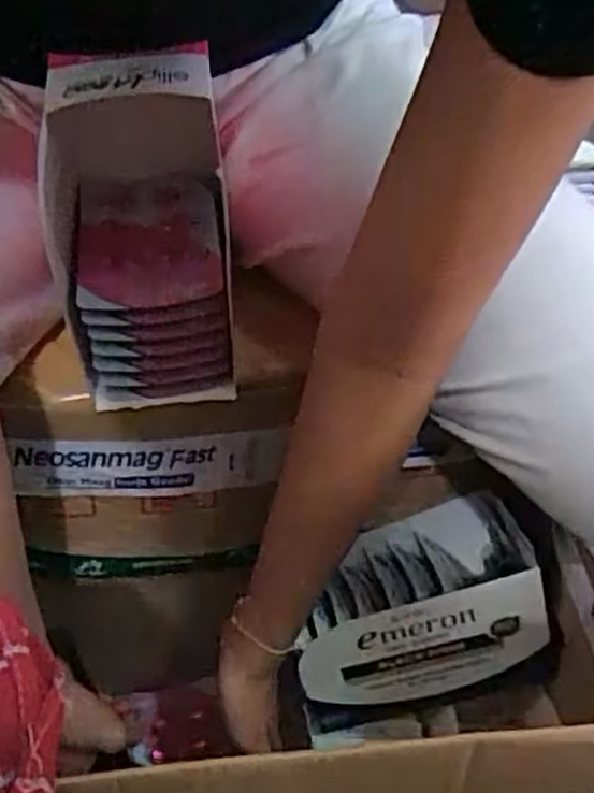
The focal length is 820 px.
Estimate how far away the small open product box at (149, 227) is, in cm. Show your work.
Edges: (128, 53), (153, 407)
True size ≈ 19.3 cm
Size in pixels = √((153 - 128)² + (407 - 53)²) = 355 px
Distance from the camera = focal length · true size / size in pixels = 820 · 19.3 / 355 = 44.6 cm
